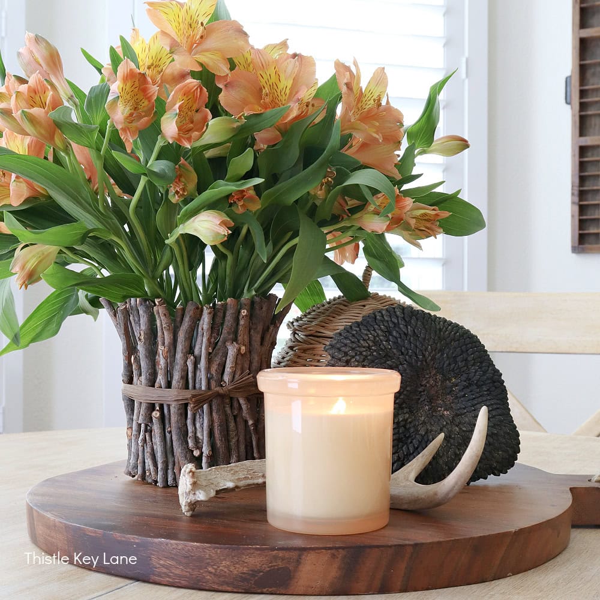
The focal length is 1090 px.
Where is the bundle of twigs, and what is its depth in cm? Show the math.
Position in the image: (192, 368)
Edges: (167, 485), (216, 303)
Size in pixels = √((216 - 167)² + (485 - 303)²) = 188 px
True size ≈ 13.5 cm
Distance = focal length · true size / size in pixels = 1090 · 13.5 / 188 = 78.3 cm
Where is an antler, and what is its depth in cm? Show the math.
Position in the image: (399, 480)
Edges: (179, 490), (474, 468)
Size in pixels = √((474 - 179)² + (490 - 468)²) = 296 px
True size ≈ 19.5 cm
Distance = focal length · true size / size in pixels = 1090 · 19.5 / 296 = 71.8 cm
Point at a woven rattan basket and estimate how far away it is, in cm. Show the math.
Position in the image: (325, 327)
Edges: (272, 365), (375, 293)
Size in pixels = √((375 - 272)² + (365 - 293)²) = 126 px
True size ≈ 10.0 cm
Distance = focal length · true size / size in pixels = 1090 · 10.0 / 126 = 86.5 cm
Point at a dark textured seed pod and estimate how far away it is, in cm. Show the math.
Position in the image: (432, 387)
Edges: (368, 315), (508, 468)
Size in pixels = √((508 - 368)² + (468 - 315)²) = 207 px
True size ≈ 15.3 cm
Distance = focal length · true size / size in pixels = 1090 · 15.3 / 207 = 80.6 cm
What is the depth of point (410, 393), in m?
0.794
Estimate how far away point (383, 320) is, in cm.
81.9
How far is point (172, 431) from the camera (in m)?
0.779
